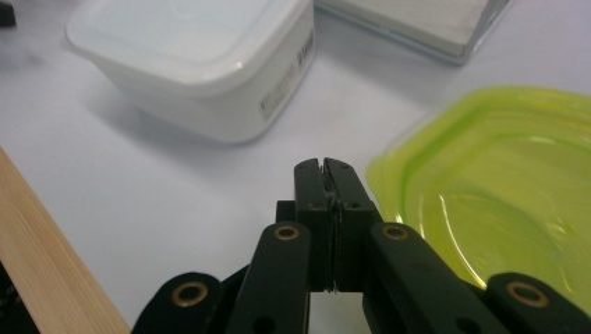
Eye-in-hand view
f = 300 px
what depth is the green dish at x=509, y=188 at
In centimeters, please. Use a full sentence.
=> The estimated depth of the green dish at x=509, y=188 from the camera is 15.3 centimeters.
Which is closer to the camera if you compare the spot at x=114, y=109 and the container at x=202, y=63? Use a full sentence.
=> Between the container at x=202, y=63 and the spot at x=114, y=109, the nearer to the camera turns out to be the container at x=202, y=63.
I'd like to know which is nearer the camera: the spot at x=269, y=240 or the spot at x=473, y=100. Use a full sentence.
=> Measured from the camera, the closer of the spot at x=269, y=240 and the spot at x=473, y=100 is the spot at x=269, y=240.
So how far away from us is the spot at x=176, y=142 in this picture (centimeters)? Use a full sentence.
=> The z-distance from the camera to the spot at x=176, y=142 is 20.4 centimeters.
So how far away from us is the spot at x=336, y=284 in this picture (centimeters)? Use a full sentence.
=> The distance from the camera to the spot at x=336, y=284 is 7.8 centimeters.
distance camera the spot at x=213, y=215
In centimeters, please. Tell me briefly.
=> The depth at the spot at x=213, y=215 is 17.7 centimeters.
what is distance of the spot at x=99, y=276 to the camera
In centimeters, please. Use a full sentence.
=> The camera is separated from the spot at x=99, y=276 by 16.9 centimeters.
